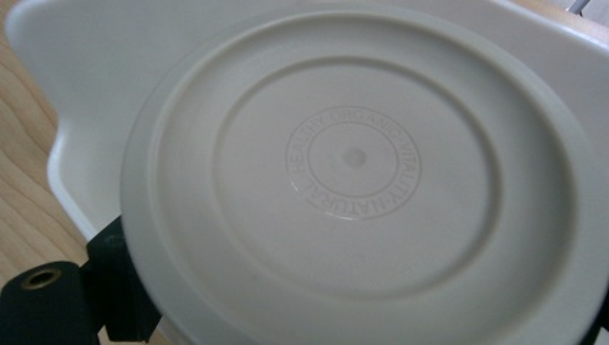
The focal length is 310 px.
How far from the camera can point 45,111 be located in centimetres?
18.2

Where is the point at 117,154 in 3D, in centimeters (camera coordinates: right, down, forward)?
(-8.1, -0.8, 13.5)

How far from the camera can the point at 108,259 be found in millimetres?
61

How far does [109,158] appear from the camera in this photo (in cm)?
13.2

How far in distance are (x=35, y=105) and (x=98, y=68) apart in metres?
0.114

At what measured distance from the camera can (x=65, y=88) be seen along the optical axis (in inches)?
4.09

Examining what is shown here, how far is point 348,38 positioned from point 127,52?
82mm

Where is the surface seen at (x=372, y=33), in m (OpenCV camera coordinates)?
(0.020, -0.041, 0.092)

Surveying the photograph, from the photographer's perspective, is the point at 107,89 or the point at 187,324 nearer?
the point at 187,324

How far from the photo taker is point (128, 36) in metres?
0.112

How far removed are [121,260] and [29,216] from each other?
0.428 feet

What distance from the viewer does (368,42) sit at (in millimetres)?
92

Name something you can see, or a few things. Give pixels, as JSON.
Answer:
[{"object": "pale round dish", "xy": [355, 187]}]

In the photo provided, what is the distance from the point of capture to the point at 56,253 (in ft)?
0.462

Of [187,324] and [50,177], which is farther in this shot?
[50,177]

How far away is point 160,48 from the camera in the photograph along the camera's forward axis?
0.124 metres

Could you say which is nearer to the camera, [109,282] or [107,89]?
[109,282]

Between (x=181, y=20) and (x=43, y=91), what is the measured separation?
5.5 cm
